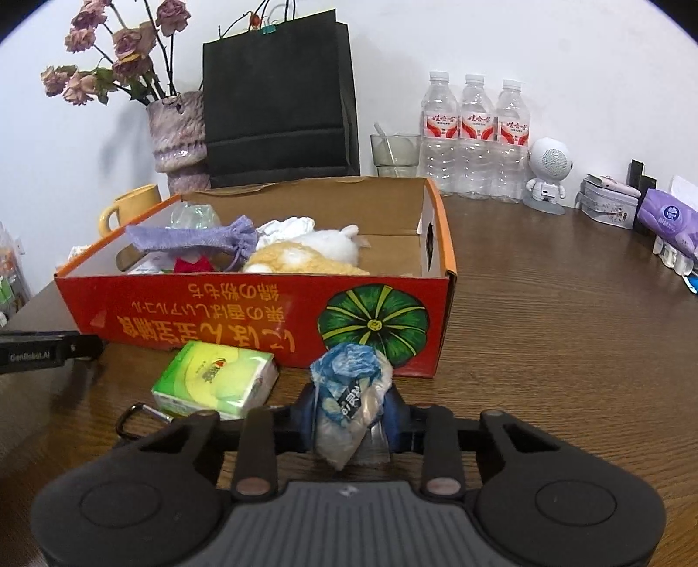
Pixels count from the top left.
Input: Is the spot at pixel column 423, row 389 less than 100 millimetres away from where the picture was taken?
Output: No
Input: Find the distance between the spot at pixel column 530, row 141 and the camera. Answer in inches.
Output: 18.3 inches
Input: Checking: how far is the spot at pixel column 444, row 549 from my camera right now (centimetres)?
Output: 4.0 centimetres
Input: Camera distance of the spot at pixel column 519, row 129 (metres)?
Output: 0.422 metres
